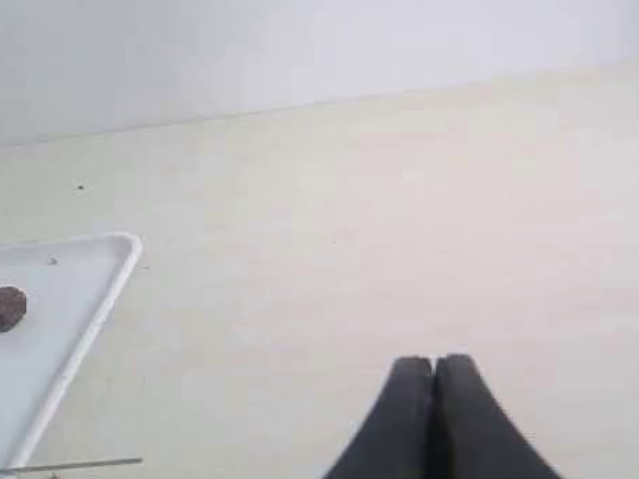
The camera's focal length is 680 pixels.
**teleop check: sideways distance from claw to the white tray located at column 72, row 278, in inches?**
left: 8.9 in

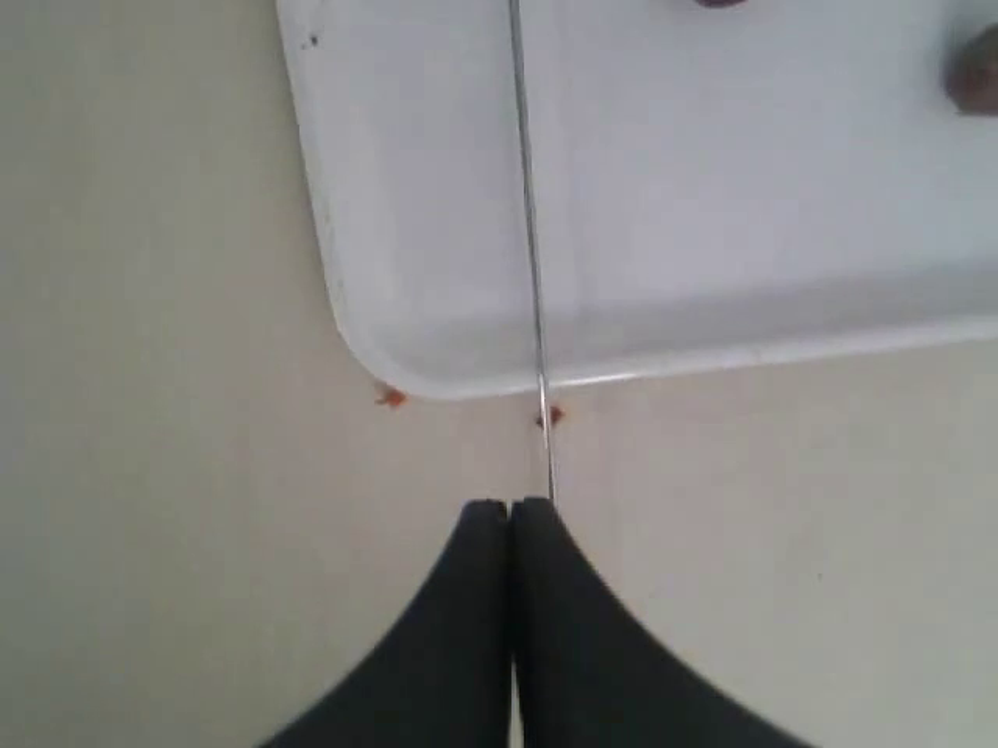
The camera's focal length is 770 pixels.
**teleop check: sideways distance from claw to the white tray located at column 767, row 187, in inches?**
right: 2.9 in

